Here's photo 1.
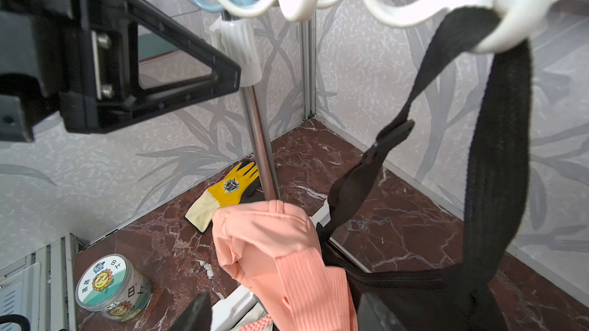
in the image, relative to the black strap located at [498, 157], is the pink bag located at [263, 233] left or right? left
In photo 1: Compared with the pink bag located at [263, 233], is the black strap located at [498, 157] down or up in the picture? up
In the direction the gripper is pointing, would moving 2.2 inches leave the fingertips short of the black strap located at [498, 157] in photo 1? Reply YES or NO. NO
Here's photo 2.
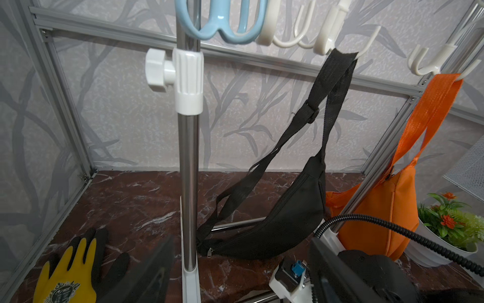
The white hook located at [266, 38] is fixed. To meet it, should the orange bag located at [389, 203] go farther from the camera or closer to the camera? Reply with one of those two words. closer
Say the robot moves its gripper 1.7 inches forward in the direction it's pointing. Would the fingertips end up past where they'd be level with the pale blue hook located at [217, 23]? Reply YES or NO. NO
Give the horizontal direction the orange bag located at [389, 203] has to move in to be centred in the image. left
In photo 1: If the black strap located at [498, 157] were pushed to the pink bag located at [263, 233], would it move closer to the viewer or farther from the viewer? farther
